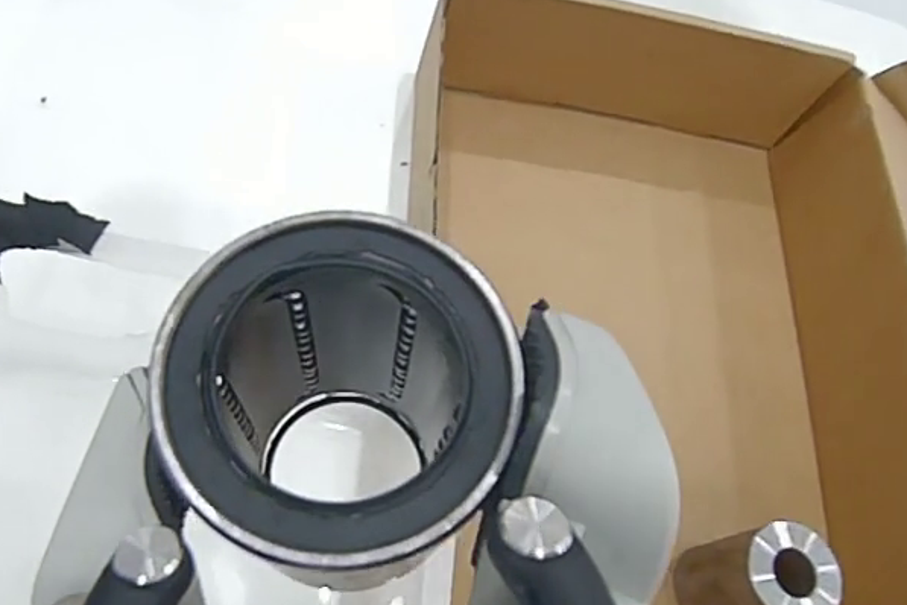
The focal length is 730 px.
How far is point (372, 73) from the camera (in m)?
0.379
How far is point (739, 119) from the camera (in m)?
0.382
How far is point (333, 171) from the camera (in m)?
0.354
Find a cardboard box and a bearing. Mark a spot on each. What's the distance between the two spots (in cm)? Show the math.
Cardboard box: at (620, 234), depth ≈ 36.4 cm
Bearing: at (331, 532), depth ≈ 10.3 cm
Offset in the image plane ≈ 16.1 cm
Depth offset = 36.4 - 10.3 = 26.1 cm
Distance = √(offset in the image plane² + depth offset²) = √(16.1² + 26.1²) = 30.7 cm
